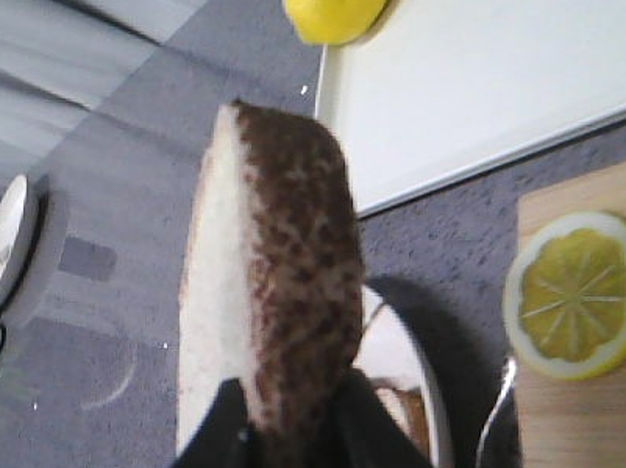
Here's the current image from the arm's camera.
Need the closer of the surface at (612, 21) and the surface at (174, 119) to the camera. Looks like the surface at (612, 21).
Where along the depth axis is the surface at (515, 436), counting from the camera in centimeters? Close to 28.1 centimetres.
How far away does the surface at (125, 347) sit from the point where this was shot in centimeters? Close to 62.6 centimetres.
How far is the surface at (181, 55) from where the picture was taken in centimeters? Estimated at 75.7 centimetres.
Is the surface at (487, 41) farther from the camera than the surface at (8, 283)? Answer yes or no. no
What is the Euclidean distance between the surface at (612, 21) and the surface at (125, 347) in centimeters? About 45.1 centimetres apart.
